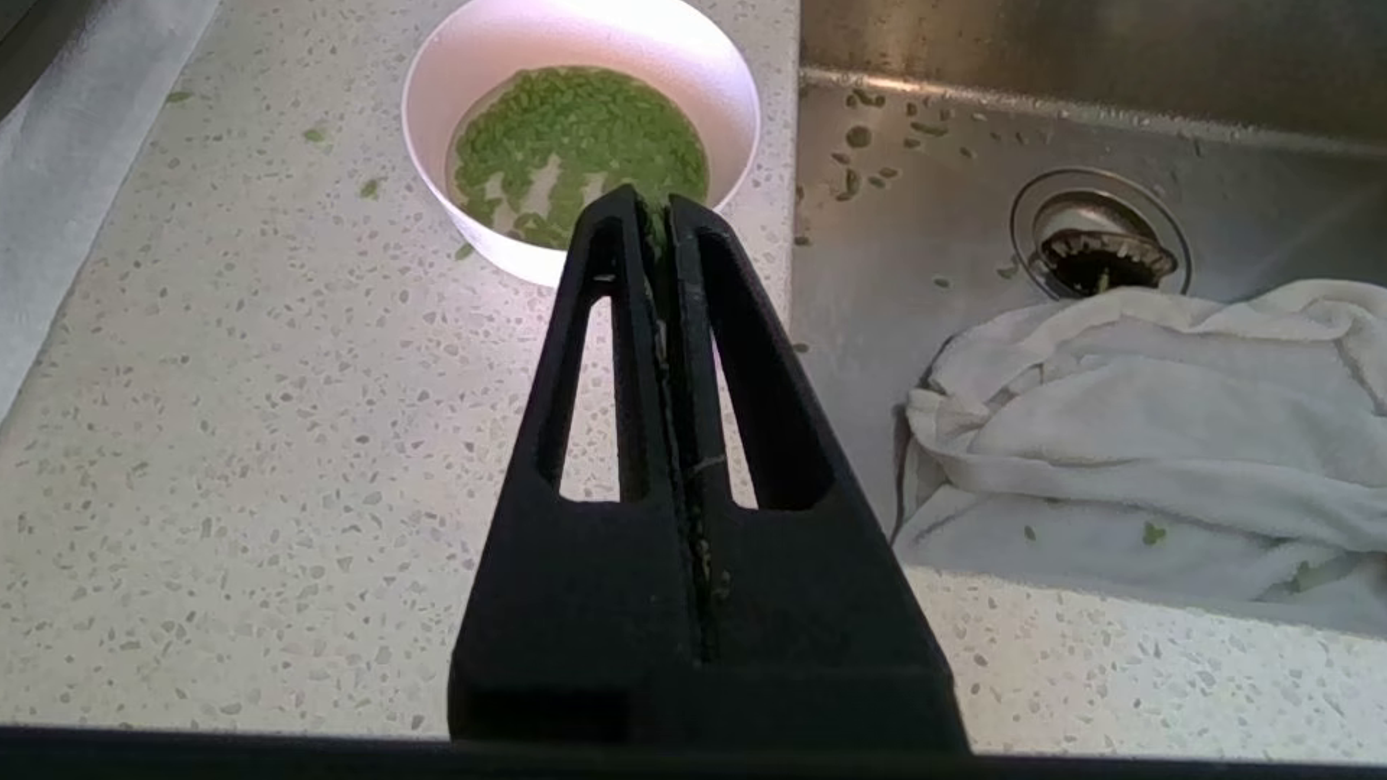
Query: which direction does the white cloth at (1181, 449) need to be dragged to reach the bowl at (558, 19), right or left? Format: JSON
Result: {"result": "left"}
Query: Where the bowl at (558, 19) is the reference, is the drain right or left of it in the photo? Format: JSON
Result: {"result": "right"}
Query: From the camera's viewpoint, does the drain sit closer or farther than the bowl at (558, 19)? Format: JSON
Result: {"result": "farther"}
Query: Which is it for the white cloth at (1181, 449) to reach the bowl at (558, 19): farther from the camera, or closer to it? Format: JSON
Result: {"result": "closer"}
